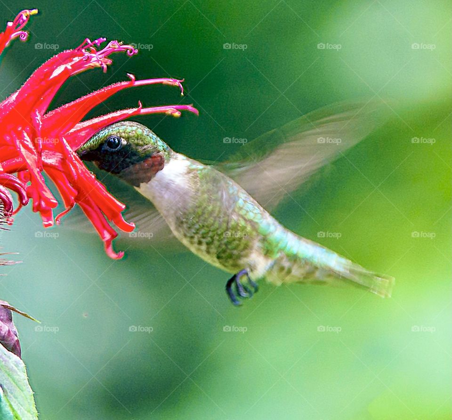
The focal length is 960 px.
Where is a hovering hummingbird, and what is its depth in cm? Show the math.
Location: (235, 208)
Opposite edges: (82, 158), (392, 278)
Span in pixels = sqrt((392 - 82)^2 + (278 - 158)^2) = 332 px
Actual span ≈ 7.0 cm
Distance = focal length * actual span / span in pixels = 960 * 7.0 / 332 = 20.2 cm
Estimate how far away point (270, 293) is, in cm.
27.2
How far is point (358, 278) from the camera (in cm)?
20.5
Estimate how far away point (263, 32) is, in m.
0.262
